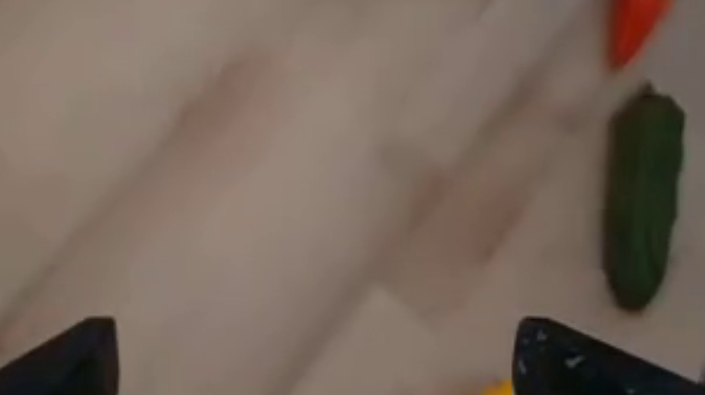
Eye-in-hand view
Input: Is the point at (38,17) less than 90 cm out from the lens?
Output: Yep
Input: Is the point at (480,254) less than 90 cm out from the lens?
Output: Yep
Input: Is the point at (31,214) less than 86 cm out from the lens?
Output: Yep
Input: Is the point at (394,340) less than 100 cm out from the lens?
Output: Yep
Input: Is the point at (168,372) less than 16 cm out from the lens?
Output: Nope
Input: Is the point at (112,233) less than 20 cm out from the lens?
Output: Nope
